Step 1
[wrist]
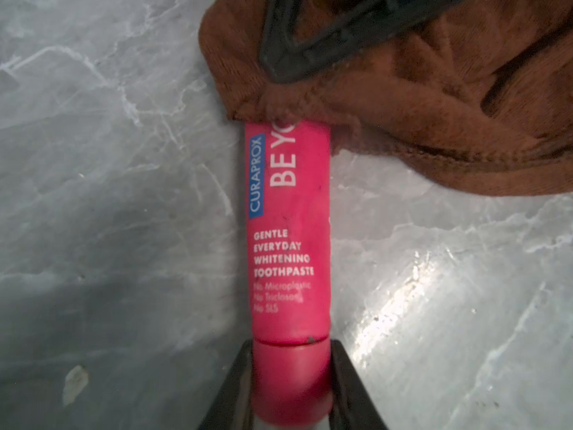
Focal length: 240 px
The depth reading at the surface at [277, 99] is 3 in.
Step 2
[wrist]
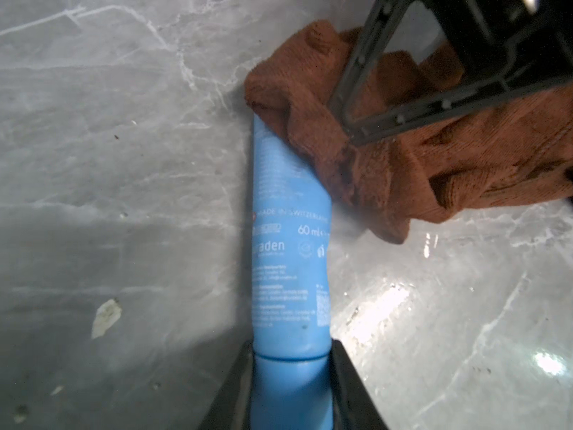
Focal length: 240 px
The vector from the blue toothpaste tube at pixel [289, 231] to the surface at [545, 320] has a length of 6 in.
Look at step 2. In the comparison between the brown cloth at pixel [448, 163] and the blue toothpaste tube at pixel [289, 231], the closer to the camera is the blue toothpaste tube.
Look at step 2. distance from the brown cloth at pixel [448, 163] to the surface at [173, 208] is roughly 5 in
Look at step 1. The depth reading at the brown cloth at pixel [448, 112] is 4 in.
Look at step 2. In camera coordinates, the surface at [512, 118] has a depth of 5 in.
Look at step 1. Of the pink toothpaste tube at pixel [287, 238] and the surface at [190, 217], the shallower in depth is the pink toothpaste tube at pixel [287, 238].
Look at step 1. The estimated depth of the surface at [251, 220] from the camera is 4 in.
